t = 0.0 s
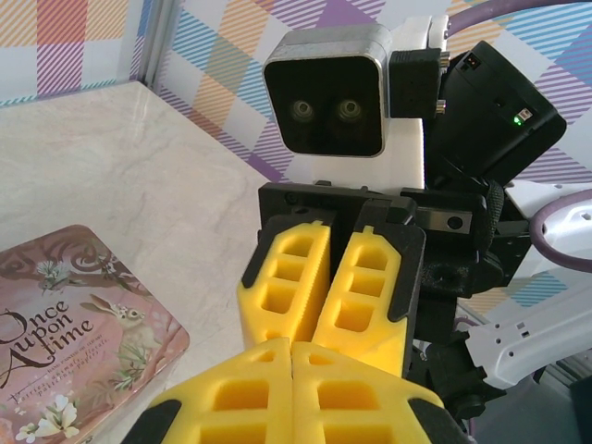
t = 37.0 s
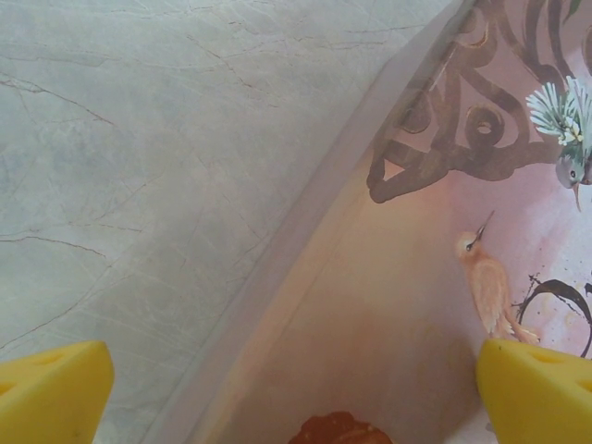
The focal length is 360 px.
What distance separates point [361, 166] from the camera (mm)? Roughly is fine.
92 millimetres

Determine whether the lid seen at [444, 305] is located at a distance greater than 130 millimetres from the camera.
no

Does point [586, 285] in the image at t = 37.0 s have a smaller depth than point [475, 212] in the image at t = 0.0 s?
yes

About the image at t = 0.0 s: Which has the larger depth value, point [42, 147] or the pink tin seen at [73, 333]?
point [42, 147]

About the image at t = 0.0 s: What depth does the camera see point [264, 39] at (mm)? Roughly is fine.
698 millimetres

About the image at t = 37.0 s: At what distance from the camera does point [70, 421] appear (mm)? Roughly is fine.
78 millimetres

